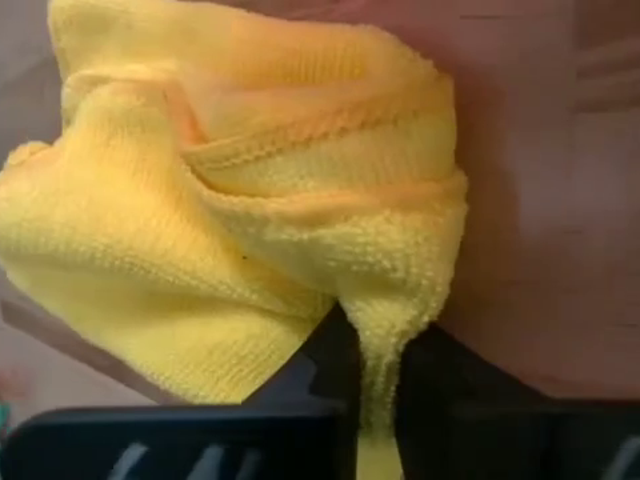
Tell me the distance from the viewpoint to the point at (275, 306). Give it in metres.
The point at (275, 306) sits about 0.103 m away.
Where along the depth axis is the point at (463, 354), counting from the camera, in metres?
I'd say 0.072 m.
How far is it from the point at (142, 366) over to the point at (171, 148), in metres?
0.060 m or so.
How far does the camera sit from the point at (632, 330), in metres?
Roughly 0.075 m.
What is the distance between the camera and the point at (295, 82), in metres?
0.096 m, roughly.
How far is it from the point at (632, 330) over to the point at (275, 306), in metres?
About 0.072 m apart.
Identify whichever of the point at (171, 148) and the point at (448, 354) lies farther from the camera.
My answer is the point at (171, 148).
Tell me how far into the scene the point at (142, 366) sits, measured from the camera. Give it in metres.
The point at (142, 366) sits about 0.120 m away.
